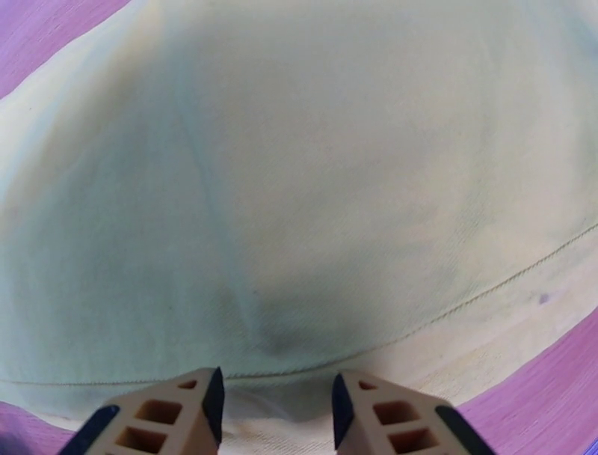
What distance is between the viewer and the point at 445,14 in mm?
101

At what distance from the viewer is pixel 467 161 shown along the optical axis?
3.99 inches

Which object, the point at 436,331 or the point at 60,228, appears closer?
the point at 436,331

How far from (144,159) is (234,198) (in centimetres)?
4.5

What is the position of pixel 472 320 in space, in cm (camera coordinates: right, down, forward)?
(7.2, 3.4, 9.9)

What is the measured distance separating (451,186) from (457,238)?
0.019 metres

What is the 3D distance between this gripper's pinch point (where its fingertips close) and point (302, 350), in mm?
18

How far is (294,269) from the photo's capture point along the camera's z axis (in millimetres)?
108

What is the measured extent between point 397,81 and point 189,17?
0.327ft

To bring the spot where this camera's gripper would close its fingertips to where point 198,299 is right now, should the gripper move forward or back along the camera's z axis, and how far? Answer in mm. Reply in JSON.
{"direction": "forward", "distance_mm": 24}

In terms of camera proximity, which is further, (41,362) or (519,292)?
(41,362)

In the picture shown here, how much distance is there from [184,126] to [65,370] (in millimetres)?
144

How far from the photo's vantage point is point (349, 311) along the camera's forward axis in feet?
0.345

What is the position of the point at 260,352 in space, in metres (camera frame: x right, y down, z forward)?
(-0.008, 0.044, 0.109)

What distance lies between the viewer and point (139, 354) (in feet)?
0.388

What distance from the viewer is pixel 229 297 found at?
11.2 cm

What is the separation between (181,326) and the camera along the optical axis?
4.53 inches

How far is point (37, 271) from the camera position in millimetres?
130

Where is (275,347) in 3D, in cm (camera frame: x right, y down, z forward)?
(-0.2, 4.2, 10.8)

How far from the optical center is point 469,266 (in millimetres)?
99

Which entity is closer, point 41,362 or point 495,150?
point 495,150

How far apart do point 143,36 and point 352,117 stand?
111 mm

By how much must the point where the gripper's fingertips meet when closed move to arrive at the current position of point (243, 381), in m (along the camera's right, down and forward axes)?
(-0.017, 0.009, 0.019)

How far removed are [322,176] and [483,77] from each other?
0.087 metres

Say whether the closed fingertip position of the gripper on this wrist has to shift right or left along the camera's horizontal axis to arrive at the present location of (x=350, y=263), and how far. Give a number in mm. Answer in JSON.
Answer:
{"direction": "right", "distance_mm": 21}
